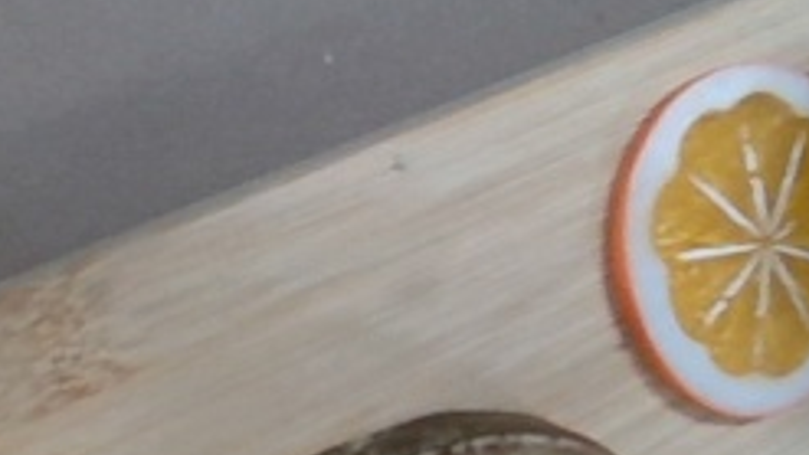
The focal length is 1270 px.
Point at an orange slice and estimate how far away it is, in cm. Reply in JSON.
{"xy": [748, 217], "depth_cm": 20.8}
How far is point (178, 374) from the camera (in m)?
0.176
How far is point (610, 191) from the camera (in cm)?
20.2
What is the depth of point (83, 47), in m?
0.182
